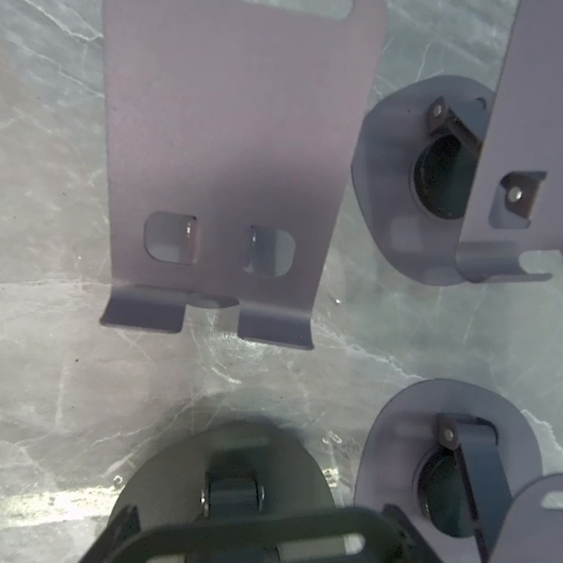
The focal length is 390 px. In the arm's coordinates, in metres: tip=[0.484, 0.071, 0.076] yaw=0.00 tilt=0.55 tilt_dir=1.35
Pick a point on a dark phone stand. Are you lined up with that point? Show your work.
Dark phone stand: pixel (228, 465)
Spot straight below the gripper: (242, 454)
Error right in the image ≈ -0.005 m
Error up in the image ≈ -0.003 m
Image right, in the arm's axes = (cos(yaw), sin(yaw)) = (cos(0.00), sin(0.00)) = (1.000, 0.000)
Image up, in the arm's axes = (-sin(yaw), cos(yaw)) = (0.000, 1.000)
Move = error right · image right + error up · image up = -0.005 · (1.000, 0.000) + (-0.003) · (0.000, 1.000) = (-0.005, -0.003) m
New position = tip + move = (0.484, 0.071) + (-0.005, -0.003) = (0.479, 0.068) m
Length of the move = √((-0.005)² + (-0.003)²) = 0.006 m
Lined up (within 0.02 m)? 0.006 < 0.02, so yes
